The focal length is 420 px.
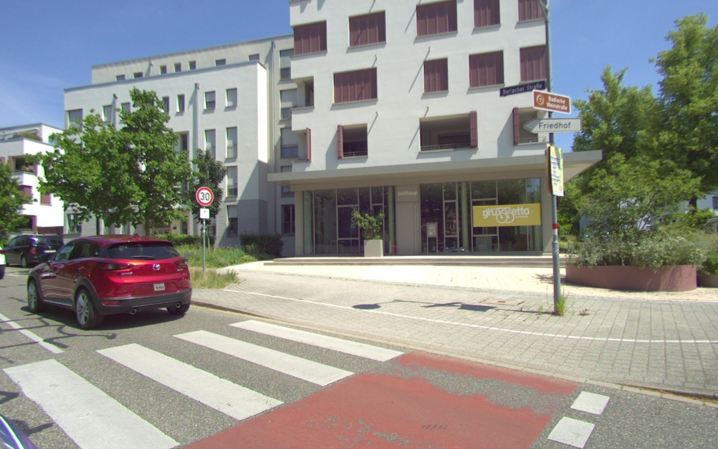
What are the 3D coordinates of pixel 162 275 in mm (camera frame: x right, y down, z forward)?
(-3046, 760, 6367)

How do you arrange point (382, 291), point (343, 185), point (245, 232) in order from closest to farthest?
1. point (382, 291)
2. point (343, 185)
3. point (245, 232)

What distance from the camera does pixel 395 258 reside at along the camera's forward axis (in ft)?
61.9

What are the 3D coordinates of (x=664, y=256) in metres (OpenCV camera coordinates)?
(7.28, 0.75, 10.20)

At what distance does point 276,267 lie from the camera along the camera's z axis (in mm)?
18505

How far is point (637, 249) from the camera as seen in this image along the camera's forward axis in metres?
10.8

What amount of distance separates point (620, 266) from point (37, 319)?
12.8 m

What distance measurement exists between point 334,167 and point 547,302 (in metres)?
14.9

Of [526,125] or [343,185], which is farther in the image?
[343,185]

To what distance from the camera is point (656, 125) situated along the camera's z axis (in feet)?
75.8

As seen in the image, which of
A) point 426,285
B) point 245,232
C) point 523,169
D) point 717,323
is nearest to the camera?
point 717,323

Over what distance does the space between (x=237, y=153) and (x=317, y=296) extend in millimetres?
23342

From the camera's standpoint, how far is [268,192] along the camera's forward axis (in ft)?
103

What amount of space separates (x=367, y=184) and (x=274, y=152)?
41.4 ft

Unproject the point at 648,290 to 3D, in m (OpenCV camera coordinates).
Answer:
(6.99, 1.55, 10.29)

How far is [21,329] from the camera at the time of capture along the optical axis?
6.65 metres

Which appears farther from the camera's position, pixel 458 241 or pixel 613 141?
pixel 613 141

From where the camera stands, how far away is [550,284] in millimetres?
11730

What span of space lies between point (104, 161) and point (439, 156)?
1458 centimetres

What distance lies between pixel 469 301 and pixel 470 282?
135 inches

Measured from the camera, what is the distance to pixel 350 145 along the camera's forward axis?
994 inches

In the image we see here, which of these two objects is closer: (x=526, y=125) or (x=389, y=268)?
(x=526, y=125)

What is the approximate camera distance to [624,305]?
8.48 meters
